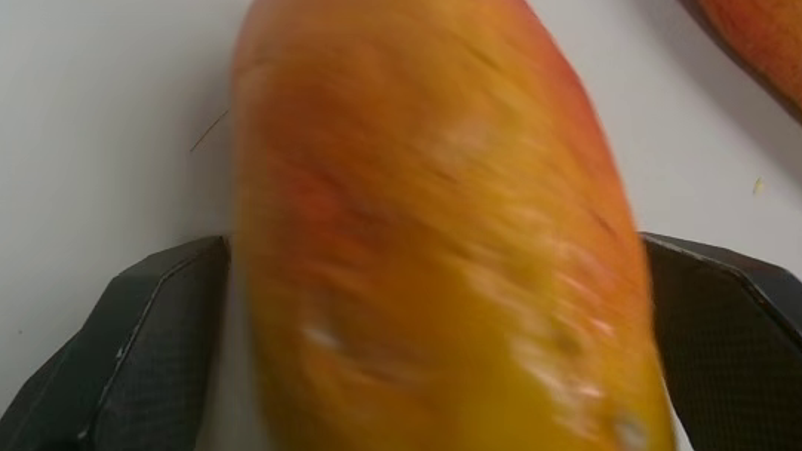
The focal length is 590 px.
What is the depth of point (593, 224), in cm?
6.9
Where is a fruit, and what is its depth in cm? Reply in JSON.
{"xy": [442, 258], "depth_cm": 6.0}
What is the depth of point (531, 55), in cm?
7.1
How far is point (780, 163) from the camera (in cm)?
15.5
